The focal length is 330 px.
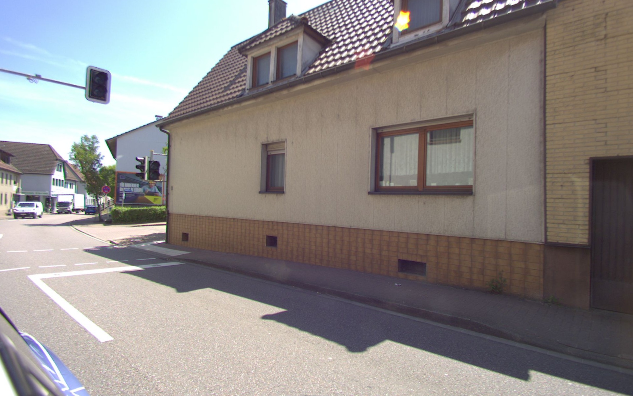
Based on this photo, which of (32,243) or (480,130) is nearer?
(480,130)

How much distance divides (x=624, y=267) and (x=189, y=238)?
11525 millimetres

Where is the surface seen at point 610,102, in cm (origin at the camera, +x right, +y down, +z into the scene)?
(414, -127, 455)

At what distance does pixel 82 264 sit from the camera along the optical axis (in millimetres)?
8156

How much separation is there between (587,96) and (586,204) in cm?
150

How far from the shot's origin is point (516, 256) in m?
5.30

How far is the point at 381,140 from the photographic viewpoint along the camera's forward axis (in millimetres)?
7294

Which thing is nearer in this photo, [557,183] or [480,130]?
[557,183]

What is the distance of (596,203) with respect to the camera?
4.70 metres

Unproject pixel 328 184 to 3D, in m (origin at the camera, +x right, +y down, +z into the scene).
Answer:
(0.42, -0.28, 7.86)

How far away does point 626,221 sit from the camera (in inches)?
185

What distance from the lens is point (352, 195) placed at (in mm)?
7386

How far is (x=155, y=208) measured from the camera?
2517cm

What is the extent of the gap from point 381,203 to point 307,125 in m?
2.88

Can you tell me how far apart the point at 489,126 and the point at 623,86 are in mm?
1682

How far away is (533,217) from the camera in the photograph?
16.8 feet

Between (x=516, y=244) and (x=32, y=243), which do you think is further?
(x=32, y=243)

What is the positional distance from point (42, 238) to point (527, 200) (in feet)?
60.3

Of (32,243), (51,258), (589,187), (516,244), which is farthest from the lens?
(32,243)

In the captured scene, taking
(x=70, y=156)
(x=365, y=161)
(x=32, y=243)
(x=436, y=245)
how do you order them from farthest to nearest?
(x=70, y=156) > (x=32, y=243) > (x=365, y=161) > (x=436, y=245)

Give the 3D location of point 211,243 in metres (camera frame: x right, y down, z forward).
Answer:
(-3.38, 1.51, 11.08)

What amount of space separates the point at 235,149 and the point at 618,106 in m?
8.77

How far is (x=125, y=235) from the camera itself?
16.4 m
